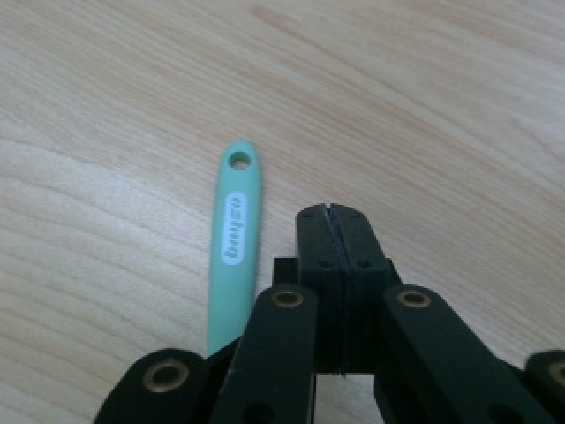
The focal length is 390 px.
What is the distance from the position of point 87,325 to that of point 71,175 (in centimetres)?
5.2

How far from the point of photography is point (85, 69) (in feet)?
0.497

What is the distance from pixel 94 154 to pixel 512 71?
0.560ft

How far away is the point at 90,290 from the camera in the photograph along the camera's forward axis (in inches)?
4.81

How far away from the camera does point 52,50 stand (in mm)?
154

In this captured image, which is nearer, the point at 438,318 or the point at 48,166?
the point at 438,318

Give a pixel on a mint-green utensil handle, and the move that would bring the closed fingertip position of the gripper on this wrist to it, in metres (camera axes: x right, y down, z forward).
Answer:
[235,241], offset (-0.028, 0.003, 0.011)

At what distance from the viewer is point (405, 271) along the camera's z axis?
12.8 cm

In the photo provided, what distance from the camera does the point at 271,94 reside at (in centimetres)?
15.1

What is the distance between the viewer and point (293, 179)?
0.138m

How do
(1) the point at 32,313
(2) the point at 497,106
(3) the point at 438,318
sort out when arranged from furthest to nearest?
(2) the point at 497,106 > (1) the point at 32,313 > (3) the point at 438,318

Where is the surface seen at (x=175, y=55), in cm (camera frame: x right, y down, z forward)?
(-4.3, -6.3, 15.5)

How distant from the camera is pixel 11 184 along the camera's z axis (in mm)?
134

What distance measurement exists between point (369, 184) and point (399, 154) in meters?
0.018

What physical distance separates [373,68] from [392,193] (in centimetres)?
5.6

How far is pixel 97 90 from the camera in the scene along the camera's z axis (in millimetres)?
148

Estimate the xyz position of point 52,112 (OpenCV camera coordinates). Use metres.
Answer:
(-0.085, -0.037, 0.144)

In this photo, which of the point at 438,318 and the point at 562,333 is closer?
the point at 438,318
